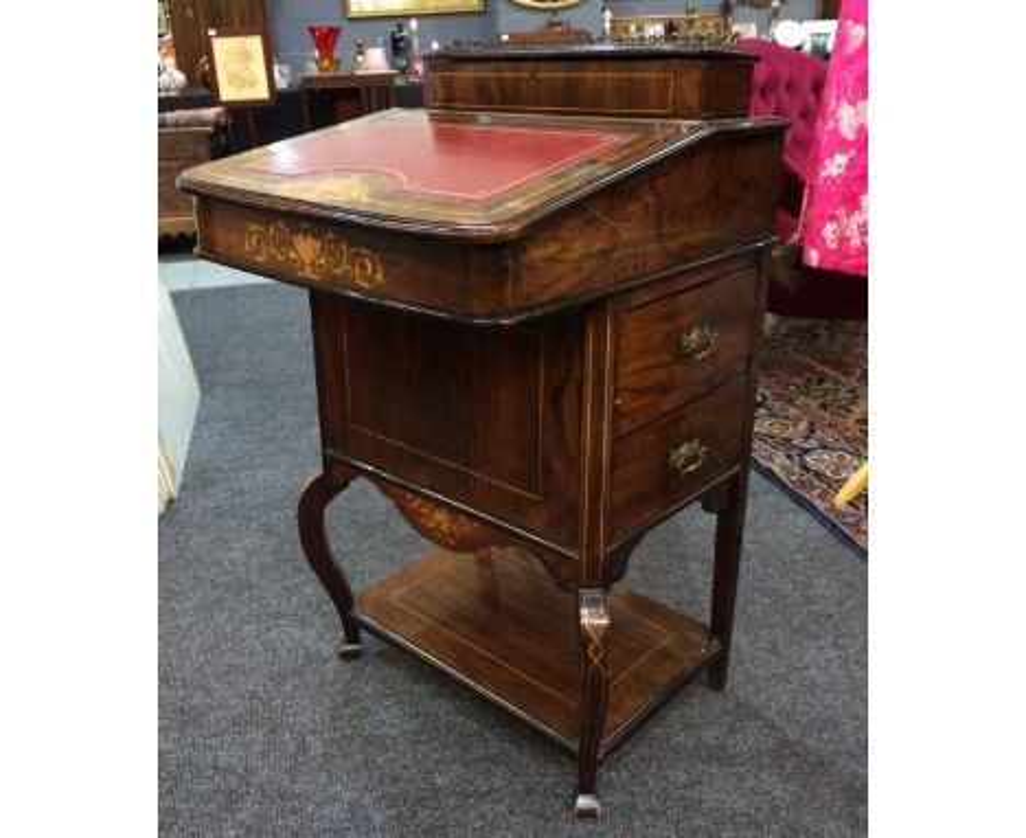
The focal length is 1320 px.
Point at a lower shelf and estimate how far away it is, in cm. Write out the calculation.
Pixel: (536, 637)
Edges: (365, 593), (689, 676)
Span in the image = √((689 − 365)² + (676 − 593)²) = 334 px
Real span ≈ 51.2 cm
Depth = focal length × real span ÷ span in the image = 1320 × 51.2 ÷ 334 = 202.3 cm
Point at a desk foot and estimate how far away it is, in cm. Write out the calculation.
Pixel: (323, 553)
Edges: (312, 479), (349, 657)
Span in the image = √((349 − 312)² + (657 − 479)²) = 182 px
Real span ≈ 27.8 cm
Depth = focal length × real span ÷ span in the image = 1320 × 27.8 ÷ 182 = 201.6 cm
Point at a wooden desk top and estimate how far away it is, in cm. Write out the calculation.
Pixel: (443, 167)
Edges: (180, 185), (750, 128)
Span in the image = √((750 − 180)² + (185 − 128)²) = 573 px
Real span ≈ 65.7 cm
Depth = focal length × real span ÷ span in the image = 1320 × 65.7 ÷ 573 = 151.4 cm
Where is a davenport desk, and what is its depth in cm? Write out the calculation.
Pixel: (522, 380)
Edges: (450, 110), (595, 808)
Span in the image = √((595 − 450)² + (808 − 110)²) = 713 px
Real span ≈ 88.0 cm
Depth = focal length × real span ÷ span in the image = 1320 × 88.0 ÷ 713 = 162.9 cm
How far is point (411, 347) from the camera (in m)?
1.726
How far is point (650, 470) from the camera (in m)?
1.659
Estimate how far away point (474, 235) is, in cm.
133.8
